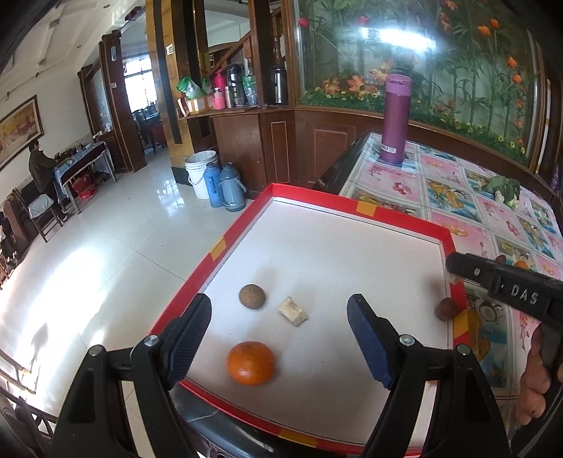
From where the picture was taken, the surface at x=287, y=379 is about 14.1 centimeters away.
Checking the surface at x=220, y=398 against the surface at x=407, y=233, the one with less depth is the surface at x=220, y=398.
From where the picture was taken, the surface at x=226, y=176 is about 149.5 centimeters away.
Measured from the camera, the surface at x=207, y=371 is 14.6 centimeters away.
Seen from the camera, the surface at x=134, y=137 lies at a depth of 259.6 centimeters.
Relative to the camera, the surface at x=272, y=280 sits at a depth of 21.2 centimeters.
